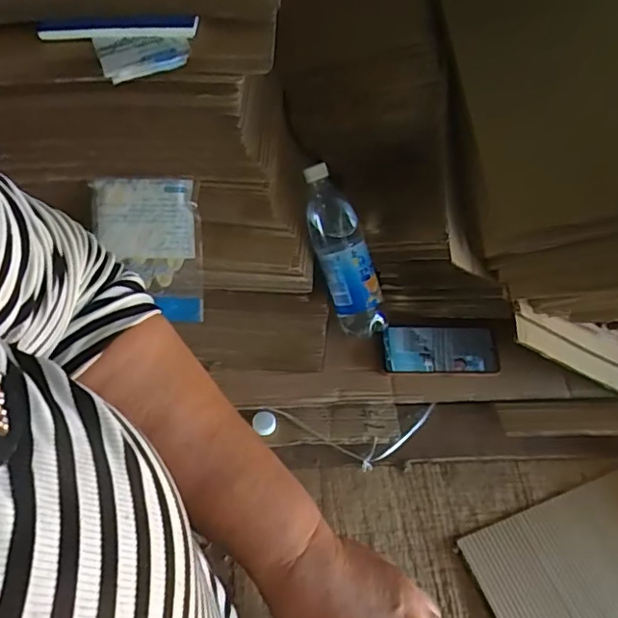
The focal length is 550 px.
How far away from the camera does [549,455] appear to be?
29.49 inches

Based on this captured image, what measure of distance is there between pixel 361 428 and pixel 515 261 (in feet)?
0.983

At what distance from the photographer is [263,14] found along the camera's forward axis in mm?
564

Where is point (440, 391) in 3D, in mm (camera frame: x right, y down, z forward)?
(177, 111, 735)

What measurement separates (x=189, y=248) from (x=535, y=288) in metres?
0.404

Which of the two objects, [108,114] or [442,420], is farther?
[442,420]

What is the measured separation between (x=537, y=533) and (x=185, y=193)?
23.99 inches

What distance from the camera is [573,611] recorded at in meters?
0.639

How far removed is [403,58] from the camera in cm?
73.2

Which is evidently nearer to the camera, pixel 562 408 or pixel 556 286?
pixel 556 286

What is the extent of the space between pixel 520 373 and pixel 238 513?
0.555 meters

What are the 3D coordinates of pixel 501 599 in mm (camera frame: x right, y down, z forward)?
(225, 340, 640)

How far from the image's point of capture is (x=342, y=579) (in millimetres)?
295

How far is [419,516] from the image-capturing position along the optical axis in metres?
0.688

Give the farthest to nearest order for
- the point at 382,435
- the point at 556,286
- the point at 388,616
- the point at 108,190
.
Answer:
the point at 382,435, the point at 108,190, the point at 556,286, the point at 388,616

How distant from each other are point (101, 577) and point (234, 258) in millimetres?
542

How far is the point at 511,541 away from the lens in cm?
68.1

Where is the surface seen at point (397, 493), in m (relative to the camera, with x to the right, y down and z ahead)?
(0.113, 0.236, 0.700)

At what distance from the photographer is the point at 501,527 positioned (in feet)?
2.270

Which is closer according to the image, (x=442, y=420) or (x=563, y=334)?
(x=563, y=334)

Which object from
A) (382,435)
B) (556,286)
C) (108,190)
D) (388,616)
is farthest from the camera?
(382,435)

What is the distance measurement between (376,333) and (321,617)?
0.488 m

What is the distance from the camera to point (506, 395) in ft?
2.437
